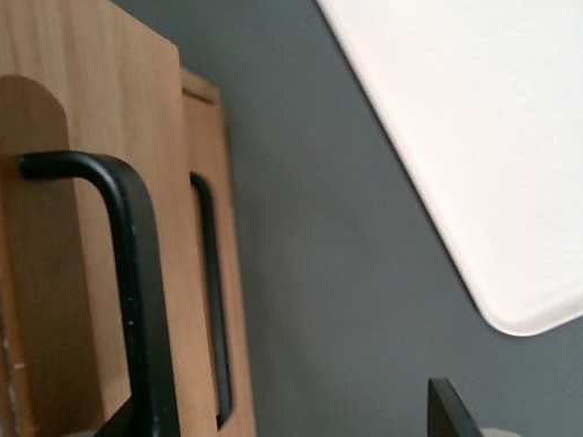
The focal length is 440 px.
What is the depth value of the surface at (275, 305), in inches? about 16.1 in
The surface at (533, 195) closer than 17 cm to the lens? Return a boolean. false
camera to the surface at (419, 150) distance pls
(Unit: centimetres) about 36.3 cm
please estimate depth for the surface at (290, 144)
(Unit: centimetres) about 39.1 cm
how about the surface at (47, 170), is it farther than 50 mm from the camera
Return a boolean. true
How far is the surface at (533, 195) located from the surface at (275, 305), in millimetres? about 242 mm
